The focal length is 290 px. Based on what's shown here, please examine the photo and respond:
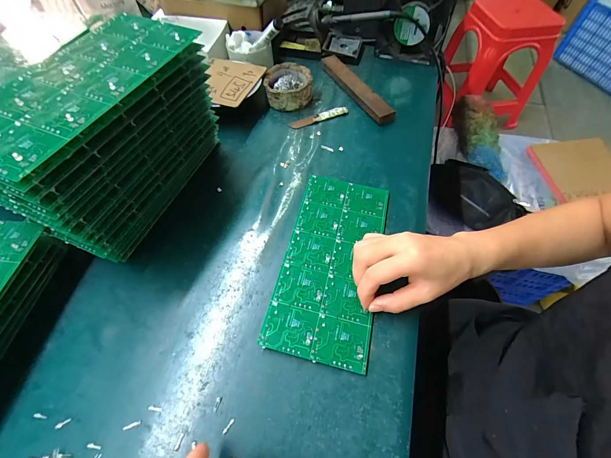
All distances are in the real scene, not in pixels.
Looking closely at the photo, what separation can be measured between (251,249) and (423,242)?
0.195 metres

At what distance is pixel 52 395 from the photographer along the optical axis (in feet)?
0.896

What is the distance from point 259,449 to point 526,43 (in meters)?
1.780

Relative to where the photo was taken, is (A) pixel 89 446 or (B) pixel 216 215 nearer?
(A) pixel 89 446

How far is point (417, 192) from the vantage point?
0.384m

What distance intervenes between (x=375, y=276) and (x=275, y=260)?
4.90 inches

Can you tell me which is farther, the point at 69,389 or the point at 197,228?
the point at 197,228

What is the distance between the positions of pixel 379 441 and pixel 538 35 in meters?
1.711

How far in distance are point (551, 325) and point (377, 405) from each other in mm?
192

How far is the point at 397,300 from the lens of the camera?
0.277 m

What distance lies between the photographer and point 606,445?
194 mm

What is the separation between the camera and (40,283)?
1.042 feet

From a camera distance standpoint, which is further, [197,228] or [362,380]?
[197,228]

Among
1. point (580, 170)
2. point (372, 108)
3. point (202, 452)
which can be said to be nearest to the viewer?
point (202, 452)

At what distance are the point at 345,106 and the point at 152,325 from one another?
0.428m

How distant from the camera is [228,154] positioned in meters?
0.443

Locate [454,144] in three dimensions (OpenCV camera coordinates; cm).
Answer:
(48.5, -27.5, 93.6)

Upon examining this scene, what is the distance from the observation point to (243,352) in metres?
0.288

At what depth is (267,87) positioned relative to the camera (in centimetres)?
47.7

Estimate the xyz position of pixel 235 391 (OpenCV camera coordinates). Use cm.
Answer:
(-6.6, 15.3, 27.0)

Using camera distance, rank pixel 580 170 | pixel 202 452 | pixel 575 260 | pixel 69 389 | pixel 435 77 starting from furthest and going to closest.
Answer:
pixel 580 170 > pixel 435 77 > pixel 575 260 > pixel 69 389 > pixel 202 452

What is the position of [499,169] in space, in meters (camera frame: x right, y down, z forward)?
(0.554, -0.170, 0.820)

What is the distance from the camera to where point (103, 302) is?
32.2 cm
